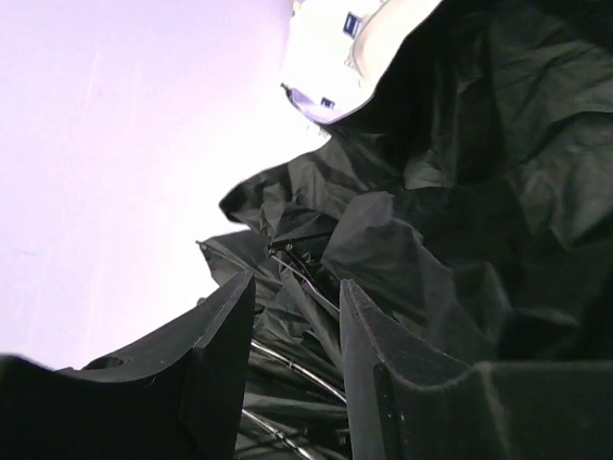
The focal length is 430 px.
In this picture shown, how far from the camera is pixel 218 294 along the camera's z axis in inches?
4.73

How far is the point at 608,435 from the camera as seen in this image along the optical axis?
0.030m

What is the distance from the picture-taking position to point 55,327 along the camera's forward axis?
0.547 metres

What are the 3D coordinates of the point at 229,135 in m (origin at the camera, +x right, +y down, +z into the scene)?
(-0.129, -0.159, 0.718)

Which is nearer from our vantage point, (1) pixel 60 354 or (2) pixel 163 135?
(1) pixel 60 354

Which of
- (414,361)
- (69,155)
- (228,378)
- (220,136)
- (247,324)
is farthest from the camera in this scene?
(220,136)

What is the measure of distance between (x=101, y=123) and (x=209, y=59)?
213mm

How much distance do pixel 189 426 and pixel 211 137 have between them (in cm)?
66.4

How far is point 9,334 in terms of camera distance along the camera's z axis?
0.516 meters

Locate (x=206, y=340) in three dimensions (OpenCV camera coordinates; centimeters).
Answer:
(-2.1, 2.3, 8.7)

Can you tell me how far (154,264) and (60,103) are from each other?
0.250 metres

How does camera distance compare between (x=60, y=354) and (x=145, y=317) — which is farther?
(x=145, y=317)

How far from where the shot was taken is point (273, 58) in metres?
0.783

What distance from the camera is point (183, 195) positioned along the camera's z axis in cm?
66.3

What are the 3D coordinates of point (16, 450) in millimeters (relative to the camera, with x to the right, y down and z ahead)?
(-25, 19, 36)

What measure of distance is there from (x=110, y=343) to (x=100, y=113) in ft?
1.051

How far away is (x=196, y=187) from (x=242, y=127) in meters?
0.138

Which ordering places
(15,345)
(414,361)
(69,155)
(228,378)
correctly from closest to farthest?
(414,361), (228,378), (15,345), (69,155)

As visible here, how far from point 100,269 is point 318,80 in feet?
1.338

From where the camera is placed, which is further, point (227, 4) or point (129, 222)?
point (227, 4)

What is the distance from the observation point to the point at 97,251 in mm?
582

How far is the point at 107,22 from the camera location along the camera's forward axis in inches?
23.94

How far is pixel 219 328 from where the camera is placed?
95 mm
